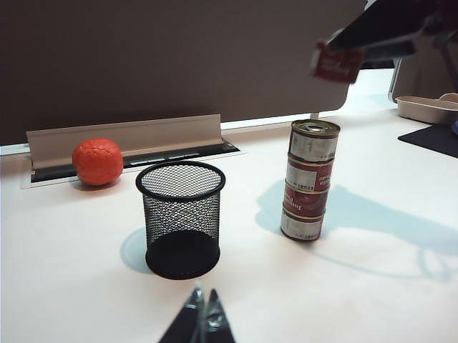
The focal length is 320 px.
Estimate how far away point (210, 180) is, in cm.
35.4
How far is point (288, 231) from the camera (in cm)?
40.8
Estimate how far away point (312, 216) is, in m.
0.390
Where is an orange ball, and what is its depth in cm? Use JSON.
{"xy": [97, 157], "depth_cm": 47.8}
